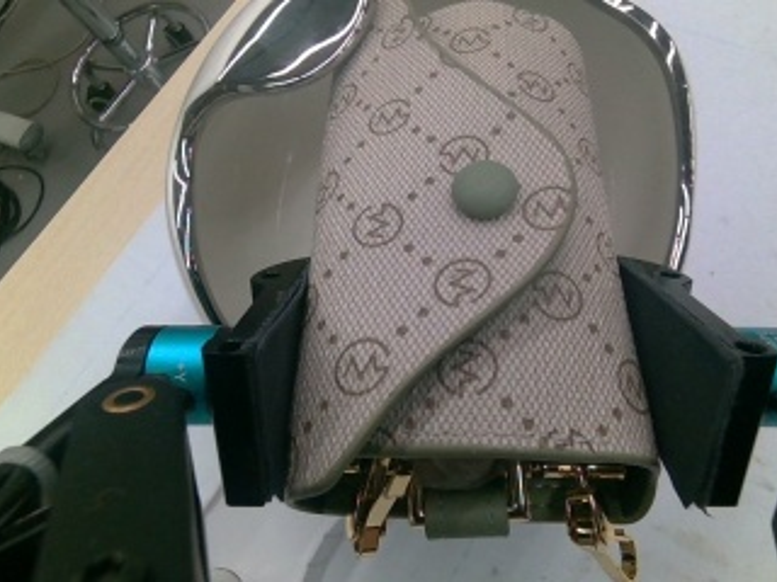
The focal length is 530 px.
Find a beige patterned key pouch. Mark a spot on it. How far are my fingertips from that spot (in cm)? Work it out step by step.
Where the fingertips would meet: at (462, 326), depth ≈ 11.4 cm
Beige patterned key pouch: at (472, 401), depth ≈ 6.8 cm
Forward = object depth − fingertip depth = 6.8 − 11.4 = -4.6 cm
Right of the fingertips ≈ -0.3 cm
Down from the fingertips ≈ 0.7 cm
Straight-line distance = √(forward² + right² + down²) = √((-4.6)² + (-0.3)² + 0.7²) = 4.7 cm
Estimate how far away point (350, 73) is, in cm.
10.0
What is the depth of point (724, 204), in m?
0.20
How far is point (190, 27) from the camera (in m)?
1.15
